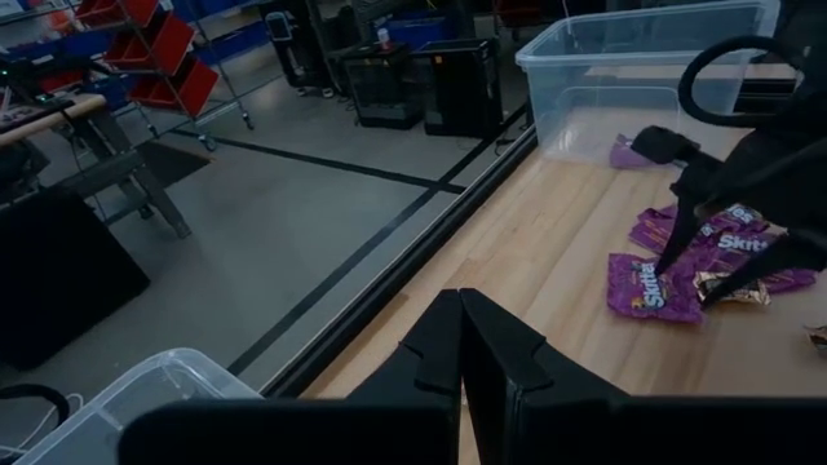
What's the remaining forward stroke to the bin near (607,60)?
Approximately 39.2 centimeters
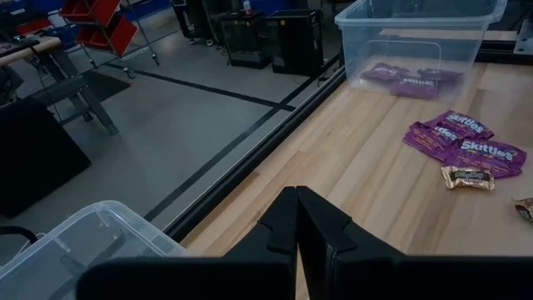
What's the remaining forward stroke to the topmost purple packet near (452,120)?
Approximately 32.3 centimeters
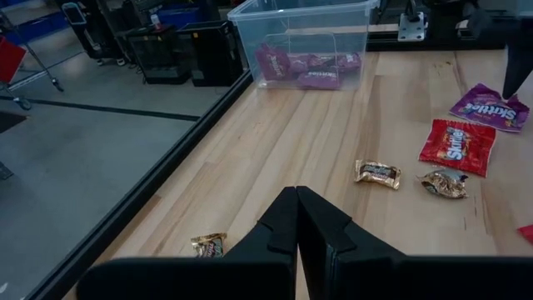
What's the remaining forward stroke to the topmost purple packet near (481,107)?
Approximately 28.6 centimeters
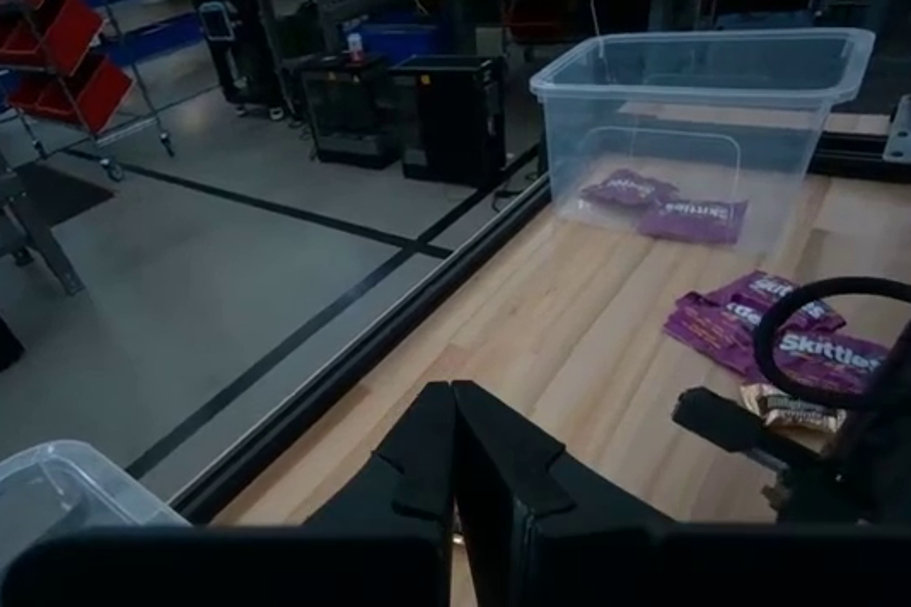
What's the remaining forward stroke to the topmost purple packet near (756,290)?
Approximately 32.1 centimeters
